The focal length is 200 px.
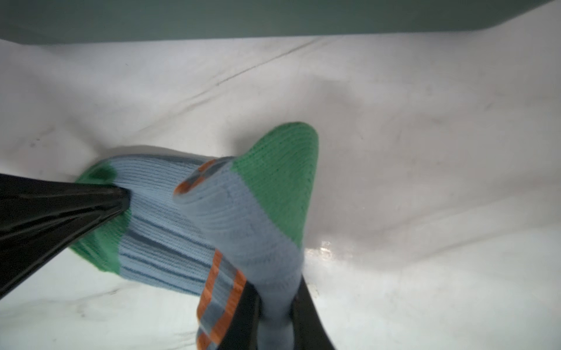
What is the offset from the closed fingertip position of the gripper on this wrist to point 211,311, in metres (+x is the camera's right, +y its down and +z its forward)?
(-0.031, 0.020, 0.007)

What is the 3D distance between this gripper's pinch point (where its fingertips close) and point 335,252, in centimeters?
4.6

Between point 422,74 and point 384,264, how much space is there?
0.325 ft

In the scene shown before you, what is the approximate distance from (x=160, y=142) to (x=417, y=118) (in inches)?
5.79

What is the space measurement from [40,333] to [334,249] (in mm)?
257

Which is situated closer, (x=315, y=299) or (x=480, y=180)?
(x=480, y=180)

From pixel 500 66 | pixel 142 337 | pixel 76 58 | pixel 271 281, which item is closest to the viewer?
pixel 271 281

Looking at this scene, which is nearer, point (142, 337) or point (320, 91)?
point (320, 91)

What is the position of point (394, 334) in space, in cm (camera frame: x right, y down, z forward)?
(7.6, 9.9, 12.2)

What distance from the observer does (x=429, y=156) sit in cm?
10.3

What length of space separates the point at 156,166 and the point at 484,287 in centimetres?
19.9

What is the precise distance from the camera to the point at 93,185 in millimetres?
113

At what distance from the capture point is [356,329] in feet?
0.411

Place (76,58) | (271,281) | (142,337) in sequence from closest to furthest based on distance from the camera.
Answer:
1. (271,281)
2. (76,58)
3. (142,337)

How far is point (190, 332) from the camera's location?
145 millimetres

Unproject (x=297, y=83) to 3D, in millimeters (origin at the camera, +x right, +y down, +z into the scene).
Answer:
(13, -42, 106)

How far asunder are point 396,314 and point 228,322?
0.101m

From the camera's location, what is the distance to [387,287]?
0.387 ft

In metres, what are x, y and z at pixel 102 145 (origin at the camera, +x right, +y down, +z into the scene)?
(-0.112, -0.012, 0.129)

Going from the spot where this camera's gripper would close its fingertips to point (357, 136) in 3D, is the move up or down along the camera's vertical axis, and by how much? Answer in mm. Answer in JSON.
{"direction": "up", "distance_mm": 65}

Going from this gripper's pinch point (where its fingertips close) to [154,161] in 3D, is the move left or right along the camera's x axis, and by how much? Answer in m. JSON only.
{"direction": "left", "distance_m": 0.070}

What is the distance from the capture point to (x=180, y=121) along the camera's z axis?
0.390ft

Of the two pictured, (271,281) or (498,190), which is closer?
(271,281)

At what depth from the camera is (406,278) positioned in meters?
0.116

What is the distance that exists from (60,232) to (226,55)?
130mm

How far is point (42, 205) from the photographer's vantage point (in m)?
0.093

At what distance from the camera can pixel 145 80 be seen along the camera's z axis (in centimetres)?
11.8
